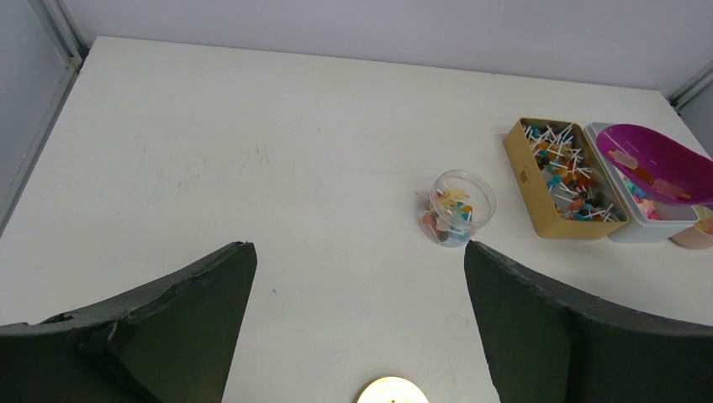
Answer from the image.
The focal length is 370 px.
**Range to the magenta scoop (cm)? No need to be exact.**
38 cm.

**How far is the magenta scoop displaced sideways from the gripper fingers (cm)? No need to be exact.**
32 cm right.

